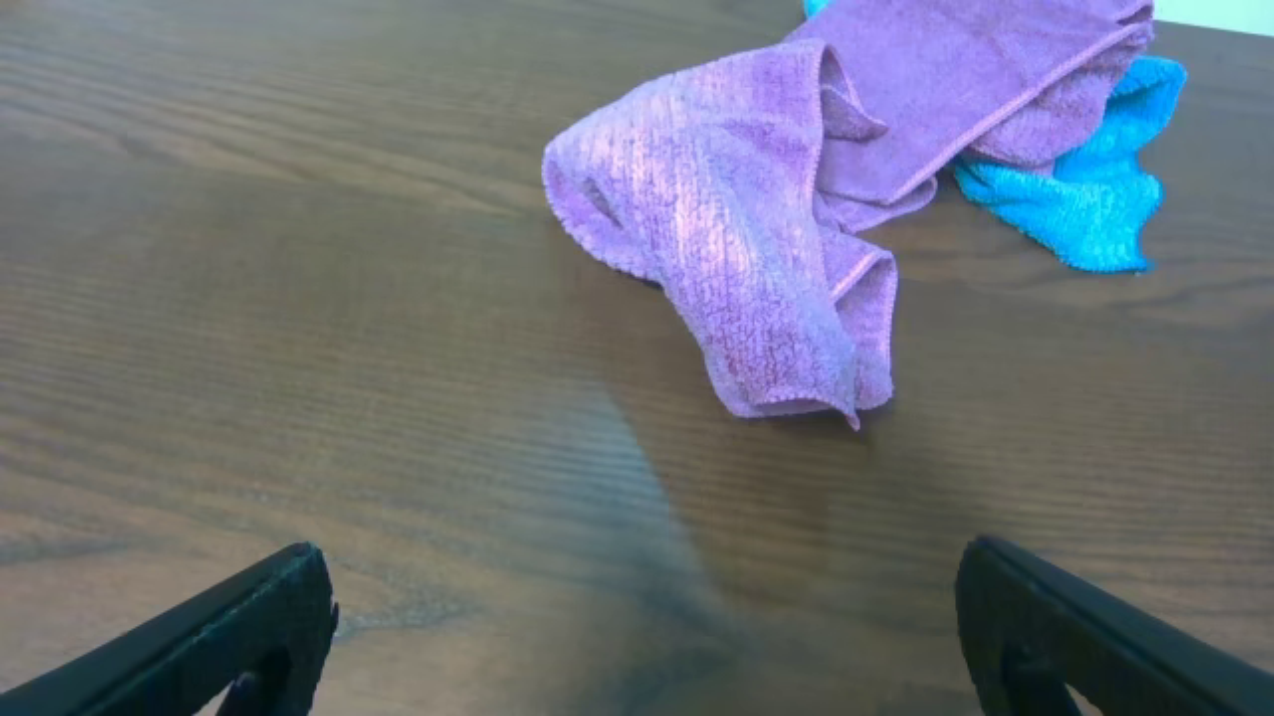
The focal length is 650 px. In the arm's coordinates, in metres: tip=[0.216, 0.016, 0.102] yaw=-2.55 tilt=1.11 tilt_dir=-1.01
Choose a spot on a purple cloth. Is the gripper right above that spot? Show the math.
Purple cloth: pixel (719, 179)
Going straight down, the gripper lands: below the picture
Error right in the picture ≈ 0.035 m
Error up in the picture ≈ 0.165 m
Picture right, in the arm's axes = (cos(yaw), sin(yaw)) = (cos(-2.55), sin(-2.55)) = (-0.830, -0.558)
Picture up, in the arm's axes = (-sin(yaw), cos(yaw)) = (0.558, -0.830)
Move = error right × picture right + error up × picture up = 0.035 × (-0.830, -0.558) + 0.165 × (0.558, -0.830) = (0.063, -0.156) m
New position = tip + move = (0.216, 0.016) + (0.063, -0.156) = (0.279, -0.140) m
Distance to move = √(0.063² + (-0.156)²) = 0.168 m
Lined up (within 0.02 m)? 0.168 ≥ 0.02, so no
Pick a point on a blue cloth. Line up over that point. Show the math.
Blue cloth: pixel (1081, 209)
Going straight down, the gripper lands: below the picture
Error right in the picture ≈ 0.227 m
Error up in the picture ≈ 0.223 m
Picture right, in the arm's axes = (cos(yaw), sin(yaw)) = (cos(-2.55), sin(-2.55)) = (-0.830, -0.558)
Picture up, in the arm's axes = (-sin(yaw), cos(yaw)) = (0.558, -0.830)
Move = error right × picture right + error up × picture up = 0.227 × (-0.830, -0.558) + 0.223 × (0.558, -0.830) = (-0.064, -0.312) m
New position = tip + move = (0.216, 0.016) + (-0.064, -0.312) = (0.152, -0.296) m
Distance to move = √((-0.064)² + (-0.312)²) = 0.318 m
Lined up to begin with (within 0.02 m)? 0.318 ≥ 0.02, so no
